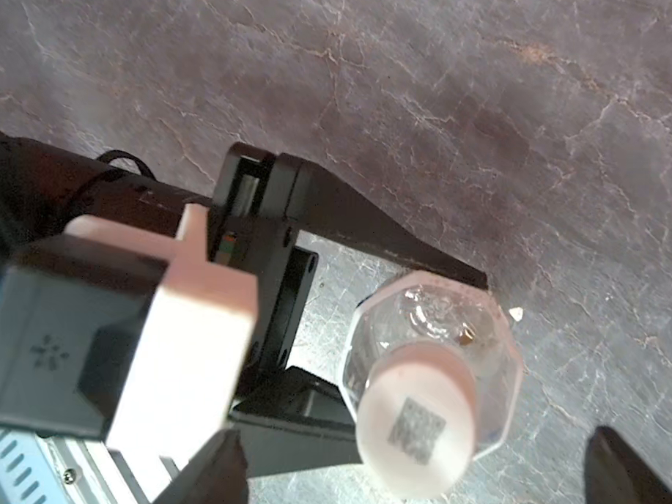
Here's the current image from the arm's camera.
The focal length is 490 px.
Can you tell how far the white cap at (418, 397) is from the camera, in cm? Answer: About 11.7 centimeters from the camera.
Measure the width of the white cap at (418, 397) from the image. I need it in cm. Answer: I'd say 2.8 centimeters.
